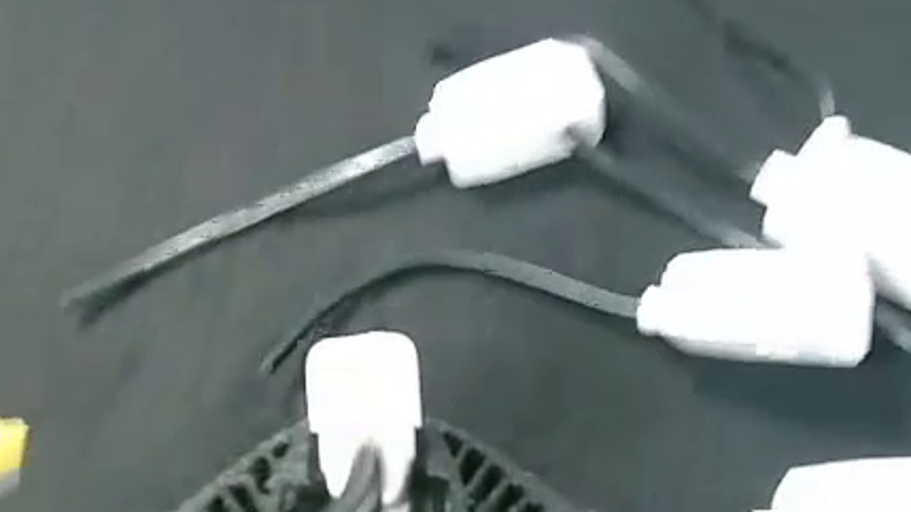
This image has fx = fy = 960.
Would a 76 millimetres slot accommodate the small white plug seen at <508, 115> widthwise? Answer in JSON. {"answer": true}
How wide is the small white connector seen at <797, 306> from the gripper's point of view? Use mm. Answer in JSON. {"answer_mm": 30}
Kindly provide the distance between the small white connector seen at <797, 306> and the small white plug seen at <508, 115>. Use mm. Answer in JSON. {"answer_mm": 104}
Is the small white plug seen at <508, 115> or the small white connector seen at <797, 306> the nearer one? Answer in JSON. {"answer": "small white connector"}
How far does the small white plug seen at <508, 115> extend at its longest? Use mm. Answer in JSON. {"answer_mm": 61}
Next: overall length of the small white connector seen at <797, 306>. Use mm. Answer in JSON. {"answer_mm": 58}
